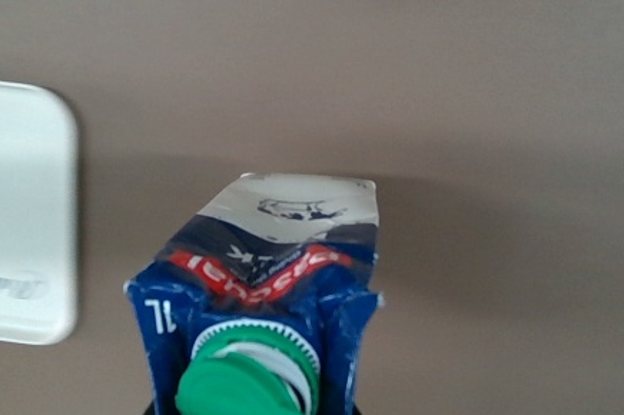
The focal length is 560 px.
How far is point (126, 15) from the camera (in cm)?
39.5
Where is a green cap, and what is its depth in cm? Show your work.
Location: (244, 414)
Edge pixels: (176, 402), (315, 408)
Size in the image = √((315 − 176)² + (408 − 402)²) = 139 px
True size ≈ 3.4 cm
Distance from the camera = focal length × true size ÷ size in the image = 560 × 3.4 ÷ 139 = 13.7 cm
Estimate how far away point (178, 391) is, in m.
0.14
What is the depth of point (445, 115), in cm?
40.5
